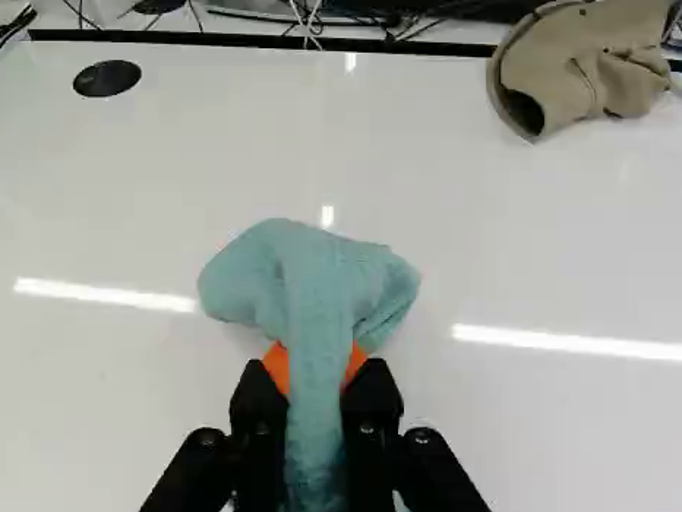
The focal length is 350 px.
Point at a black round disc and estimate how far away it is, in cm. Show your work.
Location: (109, 78)
Edge pixels: (73, 85), (140, 71)
Apparent span = sqrt((140 - 73)**2 + (85 - 71)**2) = 68 px
Real span ~ 9.0 cm
Depth = focal length * real span / apparent span = 350 * 9.0 / 68 = 46.3 cm
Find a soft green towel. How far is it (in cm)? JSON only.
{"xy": [319, 290], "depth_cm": 14.5}
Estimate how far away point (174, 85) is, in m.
0.46
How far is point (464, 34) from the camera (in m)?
0.52
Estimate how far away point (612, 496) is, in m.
0.23
